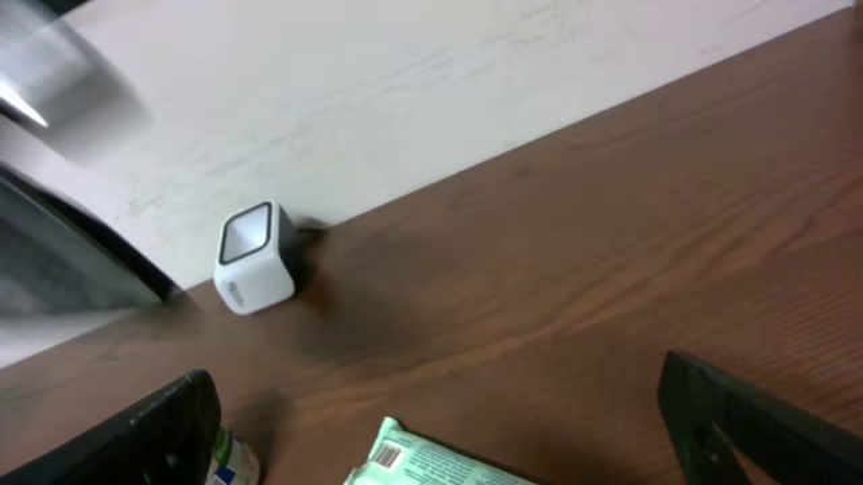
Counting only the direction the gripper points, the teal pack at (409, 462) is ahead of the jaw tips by 0.10 metres.
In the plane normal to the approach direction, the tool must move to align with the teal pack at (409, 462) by 0.01 metres left and 0.15 metres down.
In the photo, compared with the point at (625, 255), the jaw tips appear lower.
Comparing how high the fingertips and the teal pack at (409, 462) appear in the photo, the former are higher.
